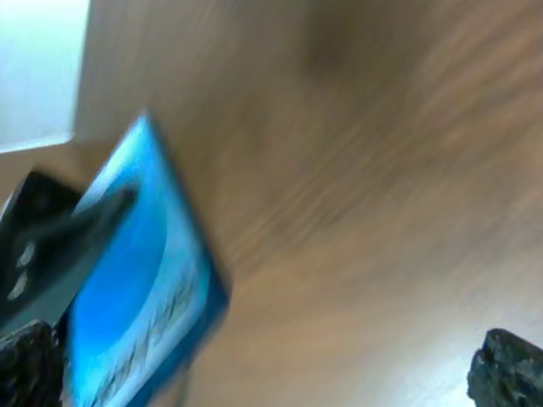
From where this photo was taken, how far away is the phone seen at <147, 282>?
15.6 cm

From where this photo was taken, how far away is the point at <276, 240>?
33.7 cm

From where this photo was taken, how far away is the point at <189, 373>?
58.5 cm

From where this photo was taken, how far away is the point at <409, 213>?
22.7 cm

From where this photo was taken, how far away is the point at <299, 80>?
27.5 cm

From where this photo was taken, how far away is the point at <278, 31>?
28.1 cm

